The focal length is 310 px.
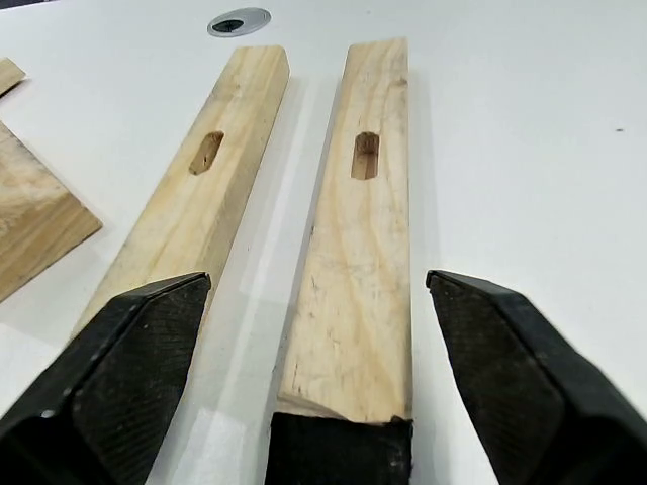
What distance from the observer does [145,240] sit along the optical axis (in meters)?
0.12

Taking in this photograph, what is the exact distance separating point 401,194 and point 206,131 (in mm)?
106

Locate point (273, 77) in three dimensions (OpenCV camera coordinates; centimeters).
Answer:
(-2.8, -11.0, 18.4)

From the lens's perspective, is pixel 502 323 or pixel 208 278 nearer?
pixel 502 323

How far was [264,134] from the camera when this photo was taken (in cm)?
17.4

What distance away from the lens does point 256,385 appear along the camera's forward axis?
4.28 inches

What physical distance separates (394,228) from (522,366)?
64 millimetres

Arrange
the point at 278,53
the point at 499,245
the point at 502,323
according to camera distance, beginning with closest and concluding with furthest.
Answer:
the point at 502,323 → the point at 499,245 → the point at 278,53

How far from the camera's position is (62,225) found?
144 millimetres

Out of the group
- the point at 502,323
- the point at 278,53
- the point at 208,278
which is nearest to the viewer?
the point at 502,323

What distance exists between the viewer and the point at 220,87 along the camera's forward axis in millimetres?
181

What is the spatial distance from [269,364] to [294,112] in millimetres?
157

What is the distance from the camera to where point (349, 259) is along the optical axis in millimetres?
107

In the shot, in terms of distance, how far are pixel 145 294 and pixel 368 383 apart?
6.0cm

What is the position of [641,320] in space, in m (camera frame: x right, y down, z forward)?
(0.112, 0.021, 0.105)

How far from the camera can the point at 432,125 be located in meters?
0.17

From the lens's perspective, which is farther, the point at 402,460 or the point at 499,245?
the point at 499,245

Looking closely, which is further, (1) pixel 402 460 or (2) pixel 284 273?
(2) pixel 284 273

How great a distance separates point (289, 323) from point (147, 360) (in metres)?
0.06

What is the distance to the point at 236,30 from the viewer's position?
276 millimetres

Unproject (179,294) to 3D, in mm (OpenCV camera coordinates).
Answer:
(-38, 9, 82)

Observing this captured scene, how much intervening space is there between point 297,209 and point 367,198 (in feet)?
0.14

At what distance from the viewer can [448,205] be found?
143 millimetres
